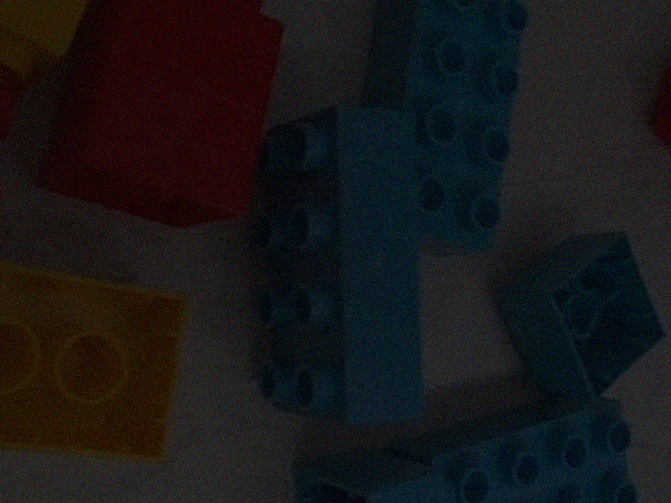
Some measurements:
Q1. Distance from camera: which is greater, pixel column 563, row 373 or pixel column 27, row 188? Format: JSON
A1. {"answer": "pixel column 563, row 373"}

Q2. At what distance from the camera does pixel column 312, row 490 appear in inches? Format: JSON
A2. {"answer_in": 8}

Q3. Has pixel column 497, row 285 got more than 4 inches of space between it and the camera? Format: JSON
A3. {"answer": true}

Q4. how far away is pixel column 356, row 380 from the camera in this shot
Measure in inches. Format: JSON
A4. {"answer_in": 7}

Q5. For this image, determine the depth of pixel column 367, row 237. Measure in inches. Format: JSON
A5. {"answer_in": 7}

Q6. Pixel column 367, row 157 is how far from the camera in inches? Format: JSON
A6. {"answer_in": 7}

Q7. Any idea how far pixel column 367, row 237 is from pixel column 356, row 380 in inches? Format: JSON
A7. {"answer_in": 1}

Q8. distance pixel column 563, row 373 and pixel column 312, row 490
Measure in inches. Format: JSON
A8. {"answer_in": 3}

